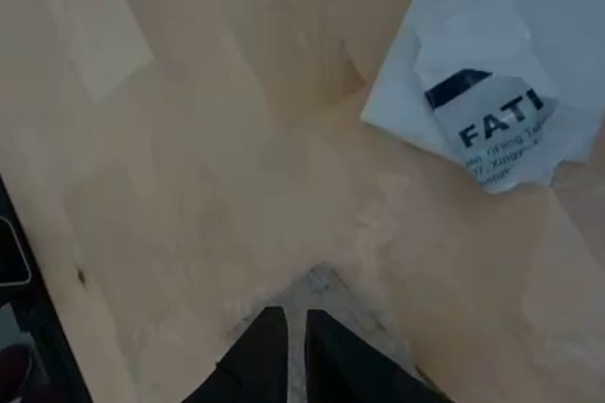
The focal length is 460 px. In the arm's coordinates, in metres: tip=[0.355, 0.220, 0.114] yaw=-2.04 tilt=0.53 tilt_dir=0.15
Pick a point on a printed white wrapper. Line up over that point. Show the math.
Printed white wrapper: at (504, 90)
Spot straight below the gripper: (346, 304)
Gap right in the picture ≈ 0.067 m
Gap up in the picture ≈ 0.090 m
Picture right, in the arm's axes = (cos(yaw), sin(yaw)) = (cos(-2.04), sin(-2.04)) = (-0.452, -0.892)
Picture up, in the arm's axes = (-sin(yaw), cos(yaw)) = (0.892, -0.452)
Move = gap right × picture right + gap up × picture up = 0.067 × (-0.452, -0.892) + 0.090 × (0.892, -0.452) = (0.050, -0.100) m
Target = tip + move = (0.355, 0.220) + (0.050, -0.100) = (0.405, 0.120) m
Distance to move = √(0.050² + (-0.100)²) = 0.112 m
Lined up already (within 0.02 m)? 0.112 ≥ 0.02, so no
